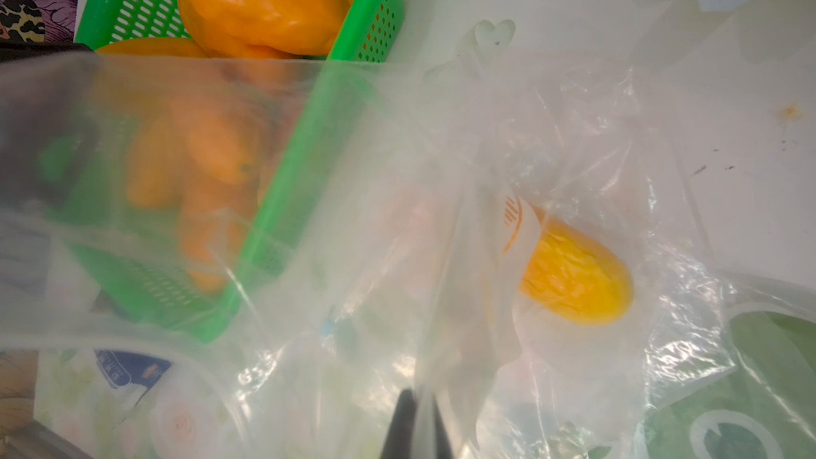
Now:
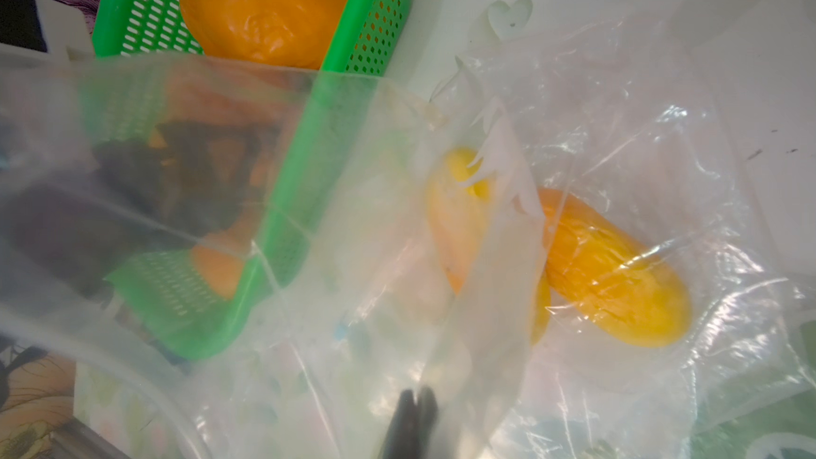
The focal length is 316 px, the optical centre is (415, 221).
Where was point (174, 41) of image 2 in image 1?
[165, 35]
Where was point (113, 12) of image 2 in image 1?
[103, 3]
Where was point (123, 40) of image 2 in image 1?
[113, 31]
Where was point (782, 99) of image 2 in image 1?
[722, 124]
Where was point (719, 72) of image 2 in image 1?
[672, 97]
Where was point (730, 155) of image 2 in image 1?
[680, 170]
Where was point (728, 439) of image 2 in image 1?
[676, 418]
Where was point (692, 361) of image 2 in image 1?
[646, 350]
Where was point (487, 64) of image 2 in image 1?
[473, 78]
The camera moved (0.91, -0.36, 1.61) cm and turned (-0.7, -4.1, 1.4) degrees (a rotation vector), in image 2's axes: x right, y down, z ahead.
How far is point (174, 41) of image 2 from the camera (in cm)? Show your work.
Same point in image 1: (165, 35)
Lens distortion: small, but non-square pixels can throw off triangulation
Depth ≈ 31.8 cm
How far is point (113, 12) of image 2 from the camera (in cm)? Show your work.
Same point in image 1: (103, 3)
Lens distortion: small, but non-square pixels can throw off triangulation
Depth ≈ 28.4 cm
